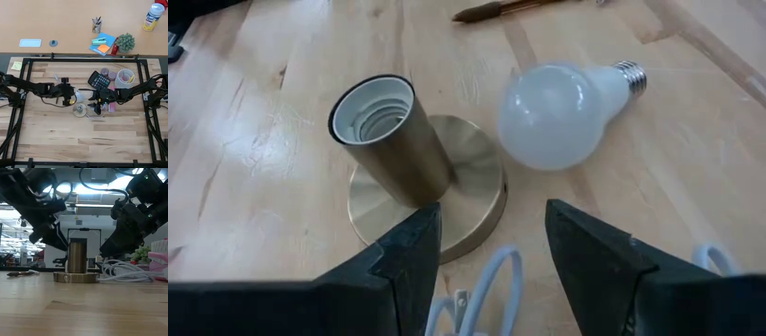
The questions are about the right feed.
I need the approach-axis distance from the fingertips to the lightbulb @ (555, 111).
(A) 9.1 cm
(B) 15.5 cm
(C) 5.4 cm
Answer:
(C) 5.4 cm
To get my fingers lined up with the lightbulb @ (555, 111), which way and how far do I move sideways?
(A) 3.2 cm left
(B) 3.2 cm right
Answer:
(B) 3.2 cm right
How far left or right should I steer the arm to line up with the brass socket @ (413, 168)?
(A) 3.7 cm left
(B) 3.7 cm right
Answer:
(A) 3.7 cm left
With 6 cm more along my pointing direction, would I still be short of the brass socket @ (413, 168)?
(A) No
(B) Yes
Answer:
(A) No
